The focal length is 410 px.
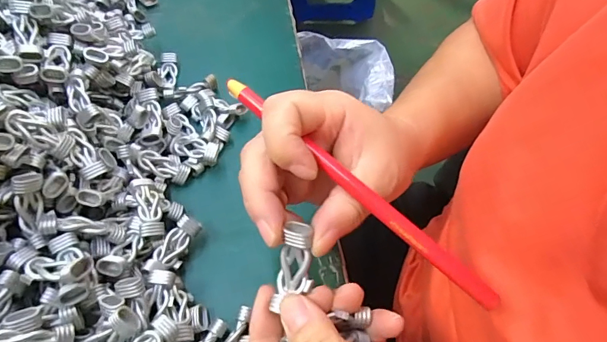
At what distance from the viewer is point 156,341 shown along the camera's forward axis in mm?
222

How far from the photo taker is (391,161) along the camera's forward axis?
0.21 meters

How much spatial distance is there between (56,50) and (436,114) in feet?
0.90

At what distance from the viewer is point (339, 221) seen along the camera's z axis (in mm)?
194

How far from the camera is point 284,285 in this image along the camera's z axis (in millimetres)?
200

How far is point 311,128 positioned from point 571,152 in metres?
0.13

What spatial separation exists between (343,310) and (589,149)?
0.14 m

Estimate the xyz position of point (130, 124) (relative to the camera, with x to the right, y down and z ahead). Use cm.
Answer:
(-12.8, -3.4, 30.6)

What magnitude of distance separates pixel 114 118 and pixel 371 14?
1.31 m

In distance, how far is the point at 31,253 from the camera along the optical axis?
235 mm

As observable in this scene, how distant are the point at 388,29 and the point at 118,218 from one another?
138.0 cm

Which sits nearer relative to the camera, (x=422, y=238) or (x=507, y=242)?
(x=422, y=238)

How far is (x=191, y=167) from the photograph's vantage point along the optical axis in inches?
12.16

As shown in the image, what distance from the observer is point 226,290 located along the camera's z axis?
273 millimetres

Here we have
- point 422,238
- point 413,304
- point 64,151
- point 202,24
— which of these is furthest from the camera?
point 202,24

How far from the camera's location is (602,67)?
0.18 m

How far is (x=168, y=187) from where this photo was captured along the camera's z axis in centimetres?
30.3

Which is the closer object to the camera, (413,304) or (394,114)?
(394,114)

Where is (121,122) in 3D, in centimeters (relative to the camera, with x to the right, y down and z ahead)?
(-13.5, -3.7, 30.7)

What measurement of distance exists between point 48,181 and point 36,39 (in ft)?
0.37

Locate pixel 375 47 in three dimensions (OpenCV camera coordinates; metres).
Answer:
(0.110, -0.188, 0.608)

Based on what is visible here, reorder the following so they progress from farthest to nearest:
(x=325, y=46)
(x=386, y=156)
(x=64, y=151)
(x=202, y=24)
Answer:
(x=325, y=46) → (x=202, y=24) → (x=64, y=151) → (x=386, y=156)

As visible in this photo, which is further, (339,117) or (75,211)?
(75,211)
